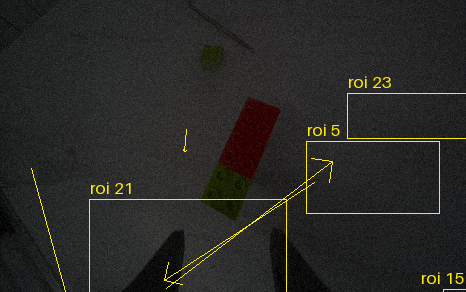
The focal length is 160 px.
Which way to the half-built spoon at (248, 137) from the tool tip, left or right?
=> right
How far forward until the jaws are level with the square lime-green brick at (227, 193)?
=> 0.036 meters
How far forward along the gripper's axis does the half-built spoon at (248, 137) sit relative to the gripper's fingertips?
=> 0.065 meters
